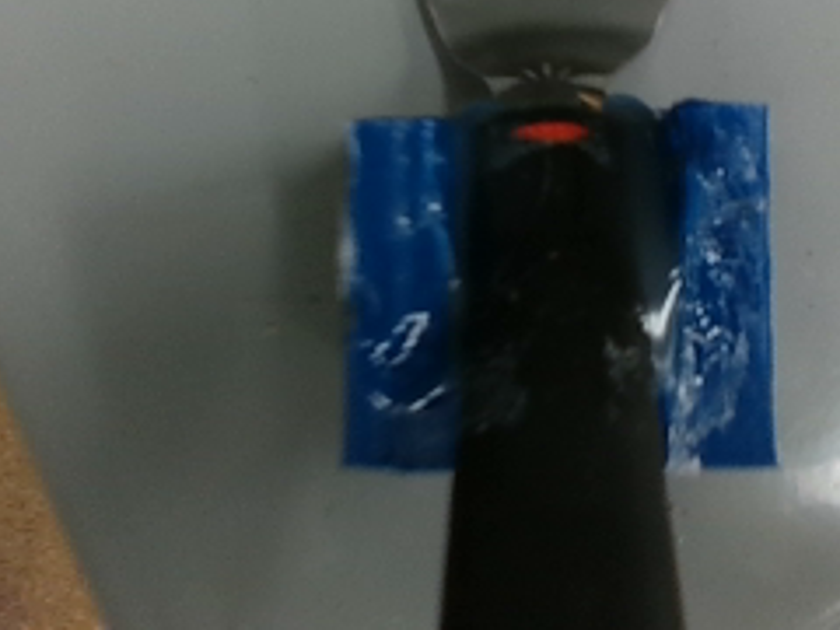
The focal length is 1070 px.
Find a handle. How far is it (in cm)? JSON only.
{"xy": [558, 537], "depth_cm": 10.2}
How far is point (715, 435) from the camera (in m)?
0.119
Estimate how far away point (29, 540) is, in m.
0.403
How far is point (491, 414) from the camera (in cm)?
11.0
